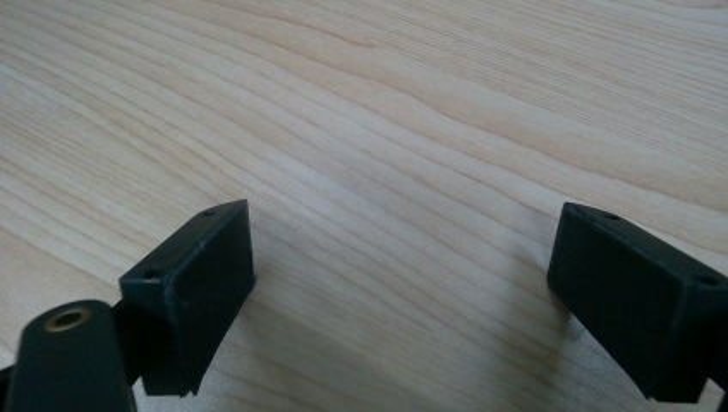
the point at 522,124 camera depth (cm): 12.5
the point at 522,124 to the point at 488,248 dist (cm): 4.8
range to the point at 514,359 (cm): 9.1
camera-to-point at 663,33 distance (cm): 14.6
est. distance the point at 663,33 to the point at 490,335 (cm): 14.2
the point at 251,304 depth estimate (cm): 9.8
